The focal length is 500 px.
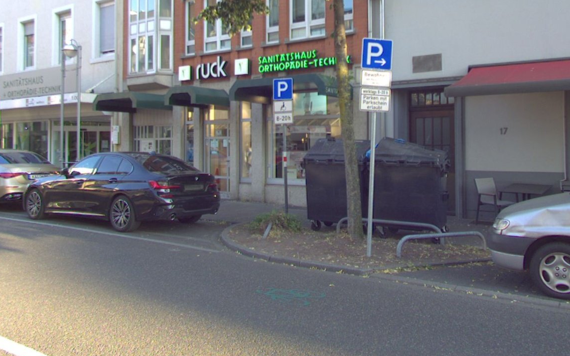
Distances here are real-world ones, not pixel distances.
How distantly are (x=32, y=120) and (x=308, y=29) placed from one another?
39.3 ft

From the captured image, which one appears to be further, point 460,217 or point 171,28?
point 171,28

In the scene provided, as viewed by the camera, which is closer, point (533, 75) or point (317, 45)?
point (533, 75)

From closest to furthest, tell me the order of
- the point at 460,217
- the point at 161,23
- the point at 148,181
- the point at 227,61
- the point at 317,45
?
the point at 148,181
the point at 460,217
the point at 317,45
the point at 227,61
the point at 161,23

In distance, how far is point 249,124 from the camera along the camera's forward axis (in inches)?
540

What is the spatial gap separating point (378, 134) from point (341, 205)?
9.75 feet

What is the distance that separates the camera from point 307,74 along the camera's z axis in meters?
10.3

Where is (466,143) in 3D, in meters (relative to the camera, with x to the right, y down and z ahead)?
(3.67, -0.68, 9.93)

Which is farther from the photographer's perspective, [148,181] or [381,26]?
[381,26]

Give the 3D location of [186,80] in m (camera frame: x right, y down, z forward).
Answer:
(-2.82, -2.71, 14.12)

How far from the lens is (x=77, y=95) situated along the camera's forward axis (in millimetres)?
15421

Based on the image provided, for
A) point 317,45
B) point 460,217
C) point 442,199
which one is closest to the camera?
point 442,199

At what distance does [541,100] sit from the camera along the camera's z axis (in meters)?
9.10

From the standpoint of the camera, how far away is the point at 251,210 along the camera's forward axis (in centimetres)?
1192

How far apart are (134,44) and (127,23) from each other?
68 cm

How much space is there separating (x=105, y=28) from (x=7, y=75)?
6.29 meters

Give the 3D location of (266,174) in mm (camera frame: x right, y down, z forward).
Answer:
(-483, -104, 12929)

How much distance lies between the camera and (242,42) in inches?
523

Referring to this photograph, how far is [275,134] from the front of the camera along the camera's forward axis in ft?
43.3

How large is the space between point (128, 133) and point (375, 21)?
8842 millimetres

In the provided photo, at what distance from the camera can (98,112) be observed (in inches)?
634

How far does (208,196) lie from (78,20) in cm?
1147

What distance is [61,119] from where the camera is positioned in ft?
59.1
